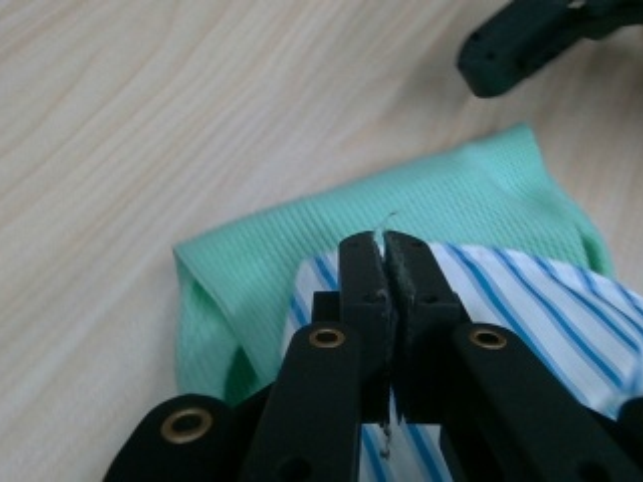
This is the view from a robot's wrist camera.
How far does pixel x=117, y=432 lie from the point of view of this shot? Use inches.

5.6 inches

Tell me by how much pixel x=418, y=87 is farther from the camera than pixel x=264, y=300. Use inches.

2.9 inches

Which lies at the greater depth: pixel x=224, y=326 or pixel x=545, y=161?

Pixel x=545, y=161

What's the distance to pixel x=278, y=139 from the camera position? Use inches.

7.5 inches

